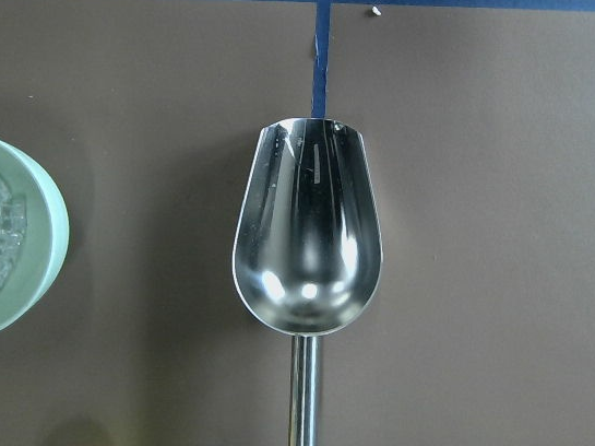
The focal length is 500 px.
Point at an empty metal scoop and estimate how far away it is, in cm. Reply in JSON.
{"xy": [308, 248], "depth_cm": 34.0}
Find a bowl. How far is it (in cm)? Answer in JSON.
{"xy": [12, 239], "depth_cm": 36.9}
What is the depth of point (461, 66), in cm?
37.0
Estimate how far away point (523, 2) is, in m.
0.369
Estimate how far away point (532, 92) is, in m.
0.369
